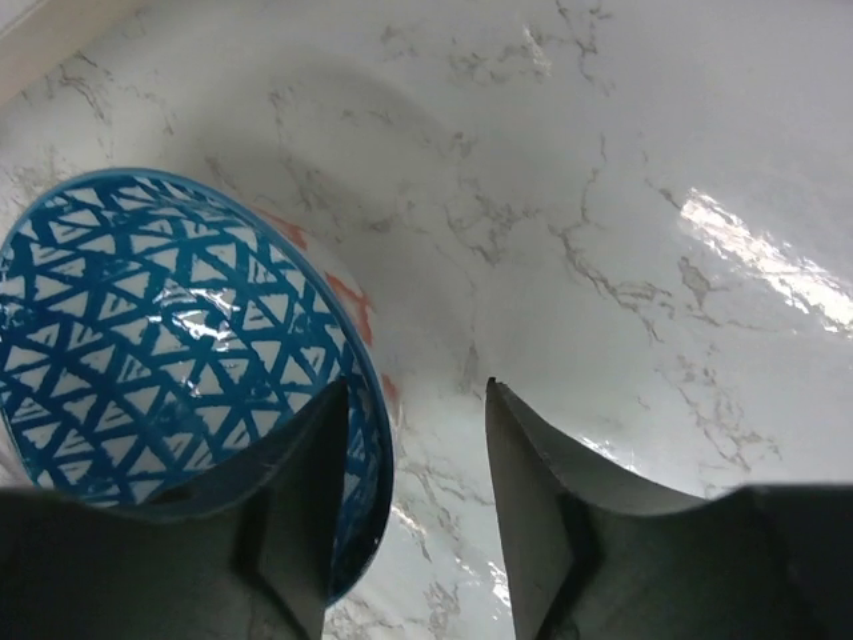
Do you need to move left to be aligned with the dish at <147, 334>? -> yes
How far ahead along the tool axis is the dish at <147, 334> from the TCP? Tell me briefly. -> Approximately 0.023 m.
